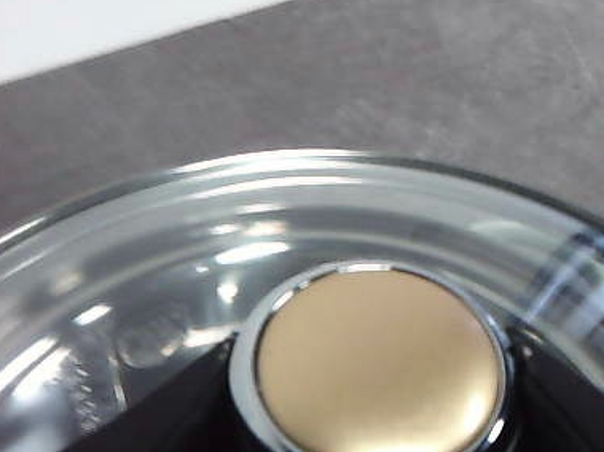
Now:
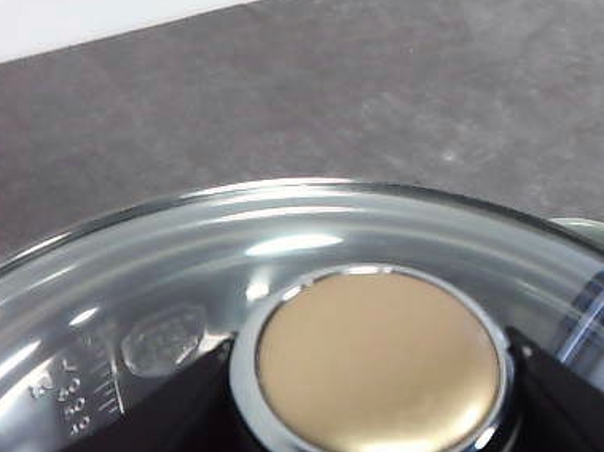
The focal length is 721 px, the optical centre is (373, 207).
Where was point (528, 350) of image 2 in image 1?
on the gripper
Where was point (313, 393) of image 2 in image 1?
moved
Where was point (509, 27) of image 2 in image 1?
[476, 32]
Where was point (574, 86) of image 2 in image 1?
[536, 88]
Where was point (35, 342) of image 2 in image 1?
[45, 335]
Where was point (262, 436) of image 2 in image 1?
moved
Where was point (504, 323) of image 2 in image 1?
moved
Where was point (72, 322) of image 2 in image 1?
[74, 318]
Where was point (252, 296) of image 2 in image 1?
[220, 293]
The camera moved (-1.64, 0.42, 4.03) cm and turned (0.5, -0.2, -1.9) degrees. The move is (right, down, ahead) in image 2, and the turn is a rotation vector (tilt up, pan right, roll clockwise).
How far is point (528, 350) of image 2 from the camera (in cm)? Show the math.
Same point in image 1: it moves with the camera, so can't triangulate
Depth by eye ≈ 11.9 cm
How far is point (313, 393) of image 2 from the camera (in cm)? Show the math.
Same point in image 1: it moved, so can't triangulate
Depth by eye ≈ 9.7 cm
